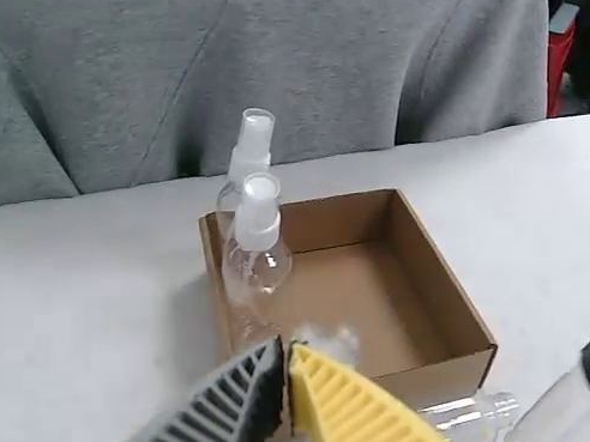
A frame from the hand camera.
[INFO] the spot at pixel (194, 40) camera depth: 488 millimeters.
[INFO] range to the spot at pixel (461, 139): 576 millimeters.
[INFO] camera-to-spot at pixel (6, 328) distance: 430 millimeters.
